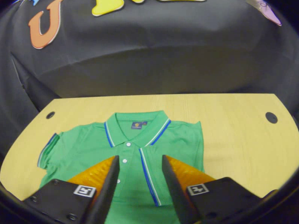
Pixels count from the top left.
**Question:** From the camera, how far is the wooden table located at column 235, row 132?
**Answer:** 23.9 centimetres.

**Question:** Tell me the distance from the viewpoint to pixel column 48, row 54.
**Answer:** 32.3 centimetres.

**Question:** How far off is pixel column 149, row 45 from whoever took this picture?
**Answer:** 28.9 centimetres.

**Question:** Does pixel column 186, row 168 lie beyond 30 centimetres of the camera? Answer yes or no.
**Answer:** No.

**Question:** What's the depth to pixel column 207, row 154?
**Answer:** 21.6 centimetres.

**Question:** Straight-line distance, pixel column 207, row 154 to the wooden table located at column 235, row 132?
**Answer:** 10.5 centimetres.

